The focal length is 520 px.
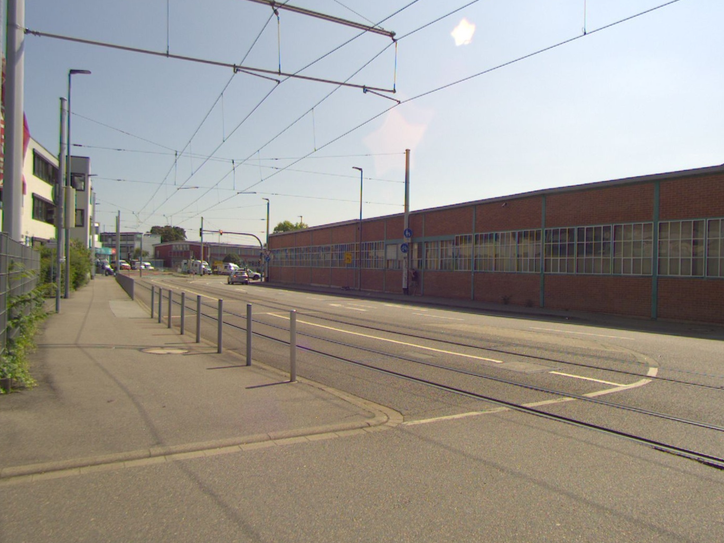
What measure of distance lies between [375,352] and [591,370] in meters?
3.47

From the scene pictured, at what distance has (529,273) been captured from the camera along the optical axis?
24.9m

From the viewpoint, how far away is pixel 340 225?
44.4 m

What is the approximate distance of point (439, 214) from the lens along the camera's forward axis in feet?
103

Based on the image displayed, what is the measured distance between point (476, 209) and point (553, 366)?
21048 mm

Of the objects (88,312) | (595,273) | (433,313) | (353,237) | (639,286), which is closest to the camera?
(88,312)

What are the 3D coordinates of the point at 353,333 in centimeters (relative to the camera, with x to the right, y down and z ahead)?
(-20, 133, 1162)

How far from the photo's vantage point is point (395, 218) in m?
36.1

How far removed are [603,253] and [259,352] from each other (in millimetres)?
17357

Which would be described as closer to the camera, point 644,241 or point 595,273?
point 644,241

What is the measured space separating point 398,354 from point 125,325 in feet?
21.2

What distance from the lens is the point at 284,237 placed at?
58112mm

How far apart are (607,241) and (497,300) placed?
6350 millimetres

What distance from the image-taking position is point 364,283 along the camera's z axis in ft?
132

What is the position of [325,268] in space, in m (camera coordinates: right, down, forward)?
(-3.35, -0.26, 47.23)

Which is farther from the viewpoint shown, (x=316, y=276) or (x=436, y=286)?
(x=316, y=276)

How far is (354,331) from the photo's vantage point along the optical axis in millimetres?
11910

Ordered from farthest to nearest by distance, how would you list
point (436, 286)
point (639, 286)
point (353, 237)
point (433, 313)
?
point (353, 237), point (436, 286), point (639, 286), point (433, 313)

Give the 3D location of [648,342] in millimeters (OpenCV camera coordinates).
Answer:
(6269, 1488, 11660)

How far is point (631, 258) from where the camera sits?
828 inches

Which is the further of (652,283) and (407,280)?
(407,280)

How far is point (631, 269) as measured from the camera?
68.1 feet

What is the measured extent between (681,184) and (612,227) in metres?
3.08
